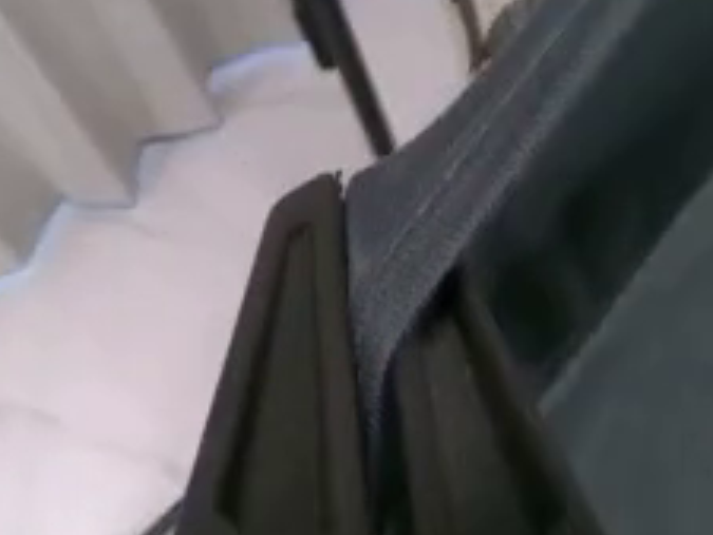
Q1. What's the camera depth reading for the surface at (14, 23)?
A1. 130cm.

Q2. what depth is the surface at (137, 365) at
A2. 135cm.

Q3. Is it more than 200cm from the camera to the surface at (327, 106)? (Y/N)
A3. N.

Q4. what depth is the surface at (96, 406) at
A4. 133cm.

Q5. Tell me the distance from the camera to the surface at (115, 99).
A5. 149cm.

Q6. Camera-to-surface at (11, 460) range?
A6. 132cm.

